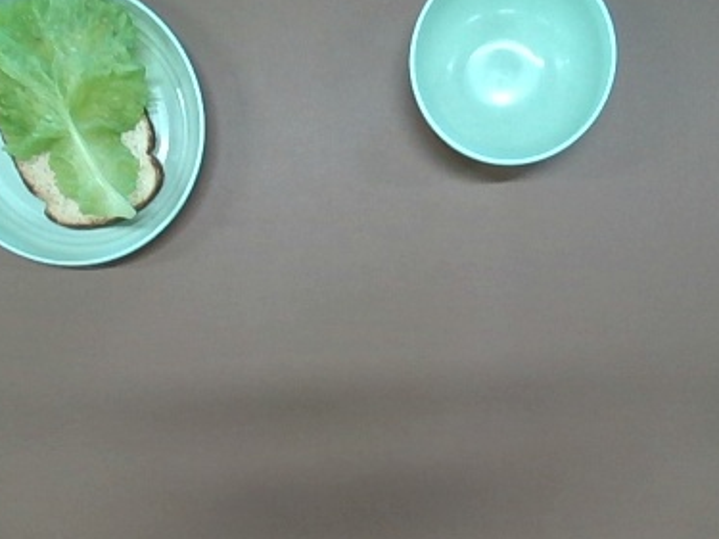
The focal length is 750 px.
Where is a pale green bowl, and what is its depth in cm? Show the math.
Location: (512, 60)
Endpoints: (409, 57), (616, 57)
Size in pixels = 616 − 409 = 207 px
Physical size ≈ 13.6 cm
Depth = focal length × physical size ÷ size in pixels = 750 × 13.6 ÷ 207 = 49.3 cm
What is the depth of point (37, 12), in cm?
50.4
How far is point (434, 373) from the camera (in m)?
0.574
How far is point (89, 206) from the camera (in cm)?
50.7
